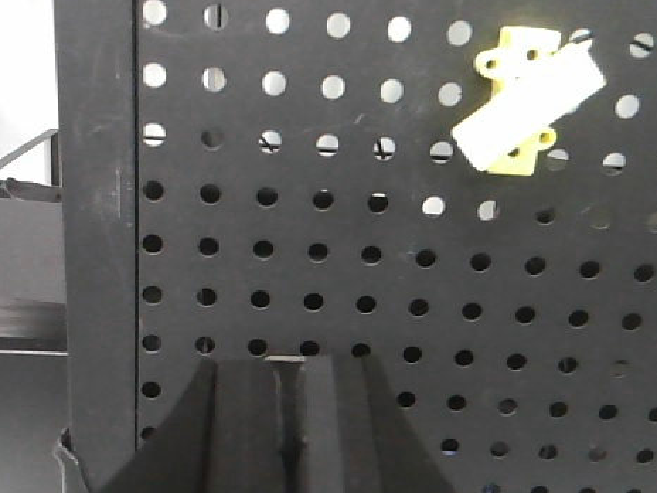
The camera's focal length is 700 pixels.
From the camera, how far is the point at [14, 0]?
79.5 centimetres.
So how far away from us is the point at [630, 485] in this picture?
22.6 centimetres.
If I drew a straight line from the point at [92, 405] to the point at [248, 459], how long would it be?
13.6 centimetres.
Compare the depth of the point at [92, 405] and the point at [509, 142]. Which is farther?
The point at [92, 405].
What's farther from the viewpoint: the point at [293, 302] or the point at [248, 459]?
The point at [293, 302].
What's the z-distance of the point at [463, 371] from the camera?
20.7 centimetres.
